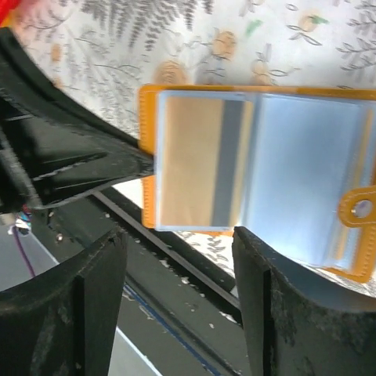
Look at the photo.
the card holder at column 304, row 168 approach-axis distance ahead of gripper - 5 cm
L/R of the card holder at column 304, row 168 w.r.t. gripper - right
